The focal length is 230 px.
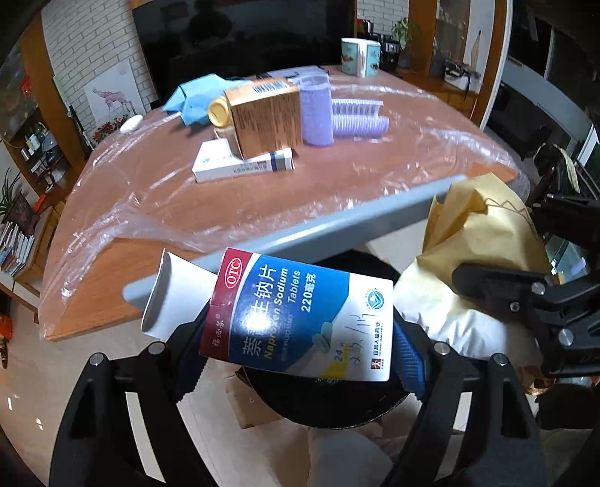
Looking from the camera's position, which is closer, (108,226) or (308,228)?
(308,228)

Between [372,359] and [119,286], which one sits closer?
[372,359]

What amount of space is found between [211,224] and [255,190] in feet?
0.155

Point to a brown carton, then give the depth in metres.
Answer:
[266, 116], 0.158 metres

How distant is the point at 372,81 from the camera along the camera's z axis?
1.154 ft

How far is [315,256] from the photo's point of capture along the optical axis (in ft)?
0.522

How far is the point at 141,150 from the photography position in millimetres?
265

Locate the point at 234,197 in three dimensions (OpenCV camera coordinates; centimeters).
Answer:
(-5.3, -4.0, 18.6)

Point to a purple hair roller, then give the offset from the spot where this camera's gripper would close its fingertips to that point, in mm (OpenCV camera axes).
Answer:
(317, 112), offset (18, -154, 51)

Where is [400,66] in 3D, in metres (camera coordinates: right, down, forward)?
(0.805, -1.403, 1.267)

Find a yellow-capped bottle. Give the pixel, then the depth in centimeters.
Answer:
[219,111], 20.0 centimeters

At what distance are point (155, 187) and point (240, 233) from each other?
128 mm

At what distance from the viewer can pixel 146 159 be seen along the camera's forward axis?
9.61 inches

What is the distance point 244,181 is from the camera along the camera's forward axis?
197 mm

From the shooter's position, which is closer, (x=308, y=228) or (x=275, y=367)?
(x=275, y=367)

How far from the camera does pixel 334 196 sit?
7.08 inches

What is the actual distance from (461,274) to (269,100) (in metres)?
0.168

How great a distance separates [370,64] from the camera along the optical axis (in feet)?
1.129

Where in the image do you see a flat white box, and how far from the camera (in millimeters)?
[240, 165], 187 millimeters

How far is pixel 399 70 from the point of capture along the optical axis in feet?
4.249

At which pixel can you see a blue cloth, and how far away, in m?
(195, 97), 0.221 m

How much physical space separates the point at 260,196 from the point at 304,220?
0.045 meters
